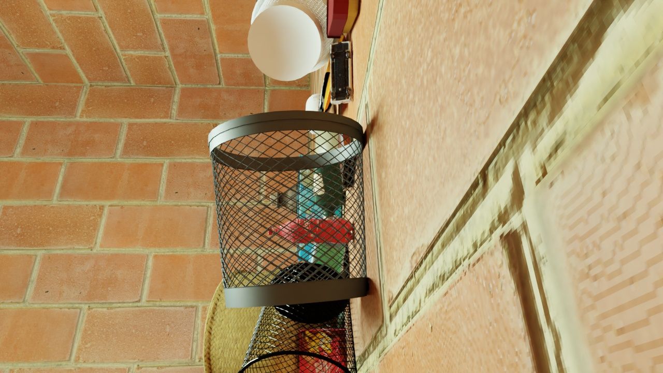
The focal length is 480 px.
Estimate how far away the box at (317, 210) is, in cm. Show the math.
Endpoints: (313, 170), (313, 257)
Physical size ≈ 18.6 cm
Size in the image = 257 − 170 = 87 px
Distance = focal length × physical size / size in the image = 480 × 18.6 / 87 = 102.6 cm
